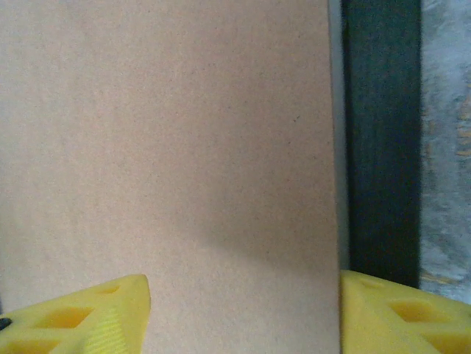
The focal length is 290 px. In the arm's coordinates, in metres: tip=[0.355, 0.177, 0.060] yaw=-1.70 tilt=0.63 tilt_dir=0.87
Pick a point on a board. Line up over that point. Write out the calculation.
Board: pixel (169, 147)
Going straight down, the gripper lands at: (263, 267)
Gap right in the picture ~ -0.051 m
Gap up in the picture ~ 0.045 m
Picture right, in the arm's axes = (cos(yaw), sin(yaw)) = (cos(-1.70), sin(-1.70)) = (-0.129, -0.992)
Picture up, in the arm's axes = (-sin(yaw), cos(yaw)) = (0.992, -0.129)
Move = gap right * picture right + gap up * picture up = -0.051 * (-0.129, -0.992) + 0.045 * (0.992, -0.129) = (0.051, 0.045) m
Target = tip + move = (0.355, 0.177) + (0.051, 0.045) = (0.406, 0.222) m
Distance to move = sqrt(0.051**2 + 0.045**2) = 0.068 m
Already lined up (within 0.02 m)? 0.068 >= 0.02, so no
